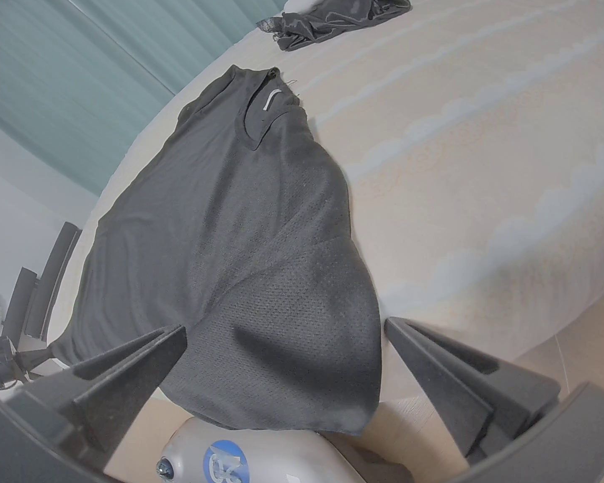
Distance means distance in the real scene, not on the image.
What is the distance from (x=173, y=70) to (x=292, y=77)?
158.8cm

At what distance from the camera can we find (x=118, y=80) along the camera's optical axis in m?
0.997

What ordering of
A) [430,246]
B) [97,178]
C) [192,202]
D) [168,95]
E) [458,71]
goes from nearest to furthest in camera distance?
[430,246] < [458,71] < [192,202] < [168,95] < [97,178]

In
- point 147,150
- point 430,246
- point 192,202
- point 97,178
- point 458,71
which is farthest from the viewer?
point 97,178

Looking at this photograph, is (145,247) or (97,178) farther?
(97,178)

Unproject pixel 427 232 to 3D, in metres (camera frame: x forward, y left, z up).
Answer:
(0.092, -0.056, 0.003)

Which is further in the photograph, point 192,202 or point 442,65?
point 192,202

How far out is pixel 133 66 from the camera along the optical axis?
95.8 cm

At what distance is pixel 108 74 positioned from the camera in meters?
0.924

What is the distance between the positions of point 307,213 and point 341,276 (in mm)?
38

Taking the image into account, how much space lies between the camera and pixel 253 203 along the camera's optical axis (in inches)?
6.07

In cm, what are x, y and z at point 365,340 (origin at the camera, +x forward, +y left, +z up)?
(8.2, -2.5, -3.9)

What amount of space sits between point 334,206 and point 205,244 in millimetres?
111

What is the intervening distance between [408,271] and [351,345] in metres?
0.039

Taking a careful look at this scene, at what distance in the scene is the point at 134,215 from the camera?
0.308 m

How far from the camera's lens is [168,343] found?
0.075 m

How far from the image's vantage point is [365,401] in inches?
3.07

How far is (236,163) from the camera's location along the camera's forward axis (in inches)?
7.58

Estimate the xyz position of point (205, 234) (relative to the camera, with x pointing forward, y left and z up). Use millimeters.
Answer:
(170, 80, 5)

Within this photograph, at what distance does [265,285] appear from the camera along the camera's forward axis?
10.1 centimetres

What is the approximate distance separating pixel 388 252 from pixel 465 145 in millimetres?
72

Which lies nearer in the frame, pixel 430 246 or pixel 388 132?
pixel 430 246

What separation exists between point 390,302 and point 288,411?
0.065 meters
